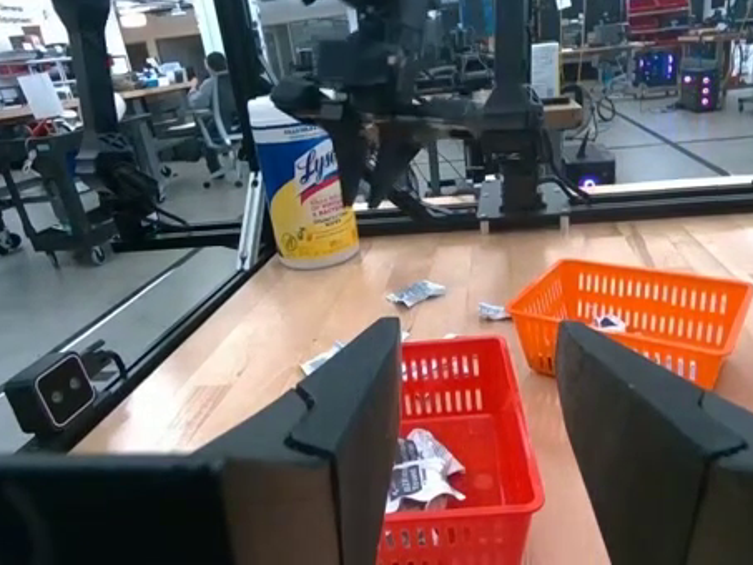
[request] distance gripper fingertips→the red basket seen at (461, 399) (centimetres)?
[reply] 28.3 cm
